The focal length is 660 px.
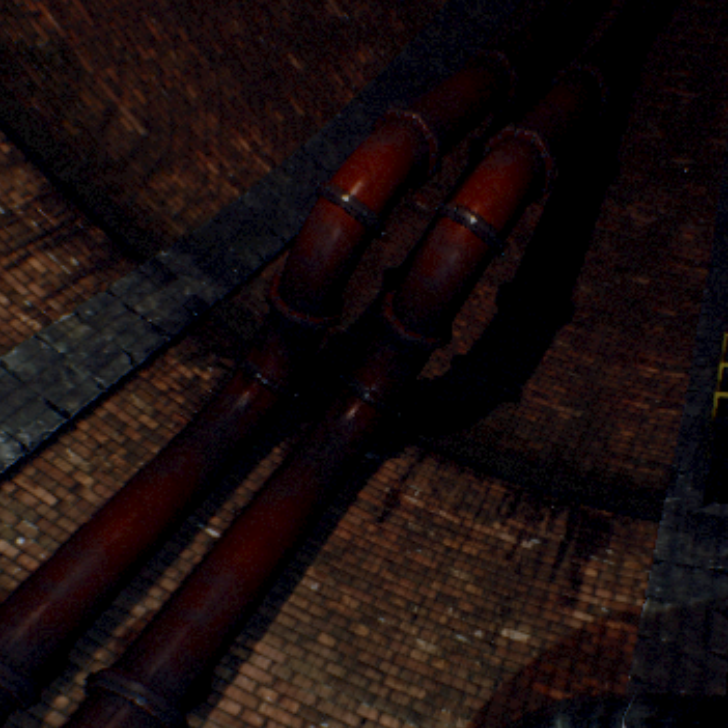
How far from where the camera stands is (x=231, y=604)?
177 inches

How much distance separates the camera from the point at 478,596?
5315 mm

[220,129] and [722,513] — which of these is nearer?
[722,513]

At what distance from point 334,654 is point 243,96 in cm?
638

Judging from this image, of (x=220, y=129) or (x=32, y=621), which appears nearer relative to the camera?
(x=32, y=621)

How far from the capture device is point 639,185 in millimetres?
8599

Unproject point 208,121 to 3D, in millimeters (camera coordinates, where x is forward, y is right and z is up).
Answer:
(8116, -1607, 2609)

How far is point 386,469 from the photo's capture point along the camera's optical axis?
6346mm

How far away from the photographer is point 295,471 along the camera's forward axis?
531 centimetres

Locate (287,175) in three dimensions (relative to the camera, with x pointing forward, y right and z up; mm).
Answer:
(8106, -776, 2083)

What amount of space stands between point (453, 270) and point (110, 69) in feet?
15.4

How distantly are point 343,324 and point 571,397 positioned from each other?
265 cm

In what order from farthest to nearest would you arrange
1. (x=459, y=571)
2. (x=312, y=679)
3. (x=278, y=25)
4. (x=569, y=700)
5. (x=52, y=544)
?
(x=278, y=25) > (x=459, y=571) > (x=52, y=544) > (x=312, y=679) > (x=569, y=700)

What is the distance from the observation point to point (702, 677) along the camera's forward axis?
4205 mm

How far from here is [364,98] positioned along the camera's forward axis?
8771mm

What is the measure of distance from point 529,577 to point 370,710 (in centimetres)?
174

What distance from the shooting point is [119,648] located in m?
4.80

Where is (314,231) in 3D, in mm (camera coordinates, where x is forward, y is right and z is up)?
(5080, -307, 927)

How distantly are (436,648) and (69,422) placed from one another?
3.39 meters

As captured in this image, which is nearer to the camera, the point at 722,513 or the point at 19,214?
the point at 722,513

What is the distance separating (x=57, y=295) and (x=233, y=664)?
3.56 meters

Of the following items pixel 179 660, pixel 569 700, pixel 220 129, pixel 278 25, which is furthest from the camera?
pixel 278 25

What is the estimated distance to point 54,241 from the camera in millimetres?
6645
